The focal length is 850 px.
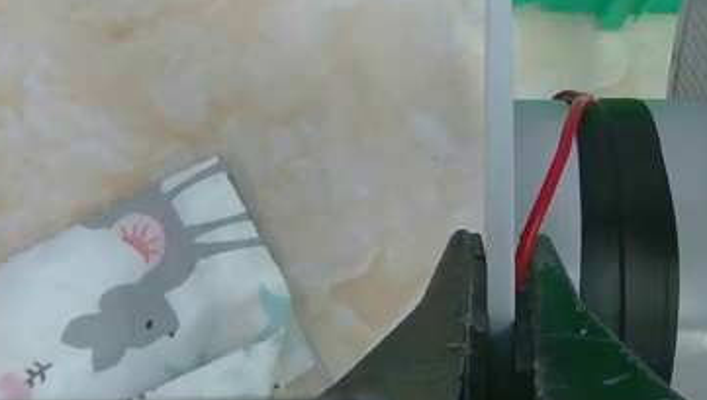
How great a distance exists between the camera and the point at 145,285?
38.7cm

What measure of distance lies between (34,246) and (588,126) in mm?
298

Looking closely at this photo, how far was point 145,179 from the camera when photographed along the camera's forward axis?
403 mm

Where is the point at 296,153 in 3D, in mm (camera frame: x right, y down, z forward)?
(-24, -22, 398)

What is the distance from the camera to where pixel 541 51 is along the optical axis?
39.3 cm

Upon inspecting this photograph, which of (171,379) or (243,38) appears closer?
(171,379)

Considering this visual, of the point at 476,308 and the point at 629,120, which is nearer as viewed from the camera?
the point at 476,308

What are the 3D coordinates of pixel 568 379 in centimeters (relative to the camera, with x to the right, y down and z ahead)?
(2.1, 1.8, 8.2)

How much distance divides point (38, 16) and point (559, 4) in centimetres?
24.2

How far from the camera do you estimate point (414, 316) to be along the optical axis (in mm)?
104

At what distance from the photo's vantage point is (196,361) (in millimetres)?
377

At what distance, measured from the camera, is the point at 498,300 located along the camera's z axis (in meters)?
0.105

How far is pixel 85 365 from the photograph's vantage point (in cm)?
38.8

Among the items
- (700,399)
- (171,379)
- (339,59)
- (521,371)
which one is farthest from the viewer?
(339,59)

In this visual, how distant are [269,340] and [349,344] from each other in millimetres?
38

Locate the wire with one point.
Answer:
(549, 181)

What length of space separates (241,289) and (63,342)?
0.250ft

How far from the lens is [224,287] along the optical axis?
15.08 inches
